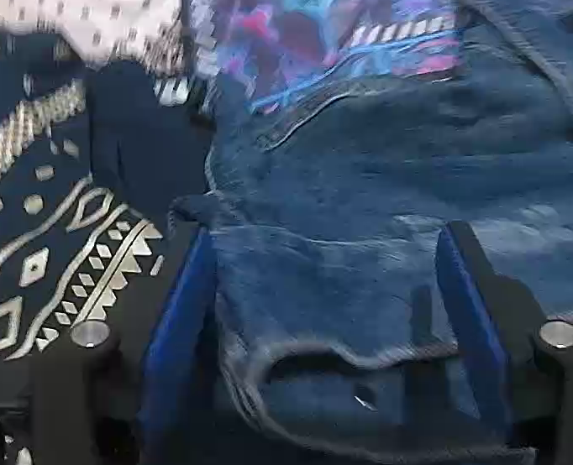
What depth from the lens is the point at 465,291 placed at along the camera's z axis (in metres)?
0.10

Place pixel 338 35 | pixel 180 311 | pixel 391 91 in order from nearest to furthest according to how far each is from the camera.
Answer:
pixel 180 311, pixel 391 91, pixel 338 35

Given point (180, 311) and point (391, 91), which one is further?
point (391, 91)

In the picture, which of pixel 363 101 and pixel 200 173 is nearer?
pixel 200 173

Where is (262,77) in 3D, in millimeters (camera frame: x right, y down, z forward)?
(-16, -97, 316)

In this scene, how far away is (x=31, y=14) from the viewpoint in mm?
308

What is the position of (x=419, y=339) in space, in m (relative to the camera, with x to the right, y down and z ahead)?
(0.036, 0.031, 0.141)

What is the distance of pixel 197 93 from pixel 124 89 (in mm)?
81

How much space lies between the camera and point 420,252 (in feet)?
0.53

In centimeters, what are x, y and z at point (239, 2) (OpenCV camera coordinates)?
(-3.4, -15.8, 33.2)

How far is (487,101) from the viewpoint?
22.1 centimetres

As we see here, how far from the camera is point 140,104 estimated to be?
9.43 inches

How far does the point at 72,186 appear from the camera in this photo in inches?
7.28

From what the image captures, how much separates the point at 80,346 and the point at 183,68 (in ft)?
0.92

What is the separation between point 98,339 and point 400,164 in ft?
0.60

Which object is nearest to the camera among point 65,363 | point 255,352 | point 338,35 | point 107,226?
point 65,363

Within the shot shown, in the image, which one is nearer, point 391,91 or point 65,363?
point 65,363

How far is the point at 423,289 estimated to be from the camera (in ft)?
0.50

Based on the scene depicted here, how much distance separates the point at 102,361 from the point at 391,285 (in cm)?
9.5

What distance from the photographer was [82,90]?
225 mm

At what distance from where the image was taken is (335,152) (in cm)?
24.9

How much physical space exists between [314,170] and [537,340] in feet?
0.57

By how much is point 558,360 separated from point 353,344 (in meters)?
0.07
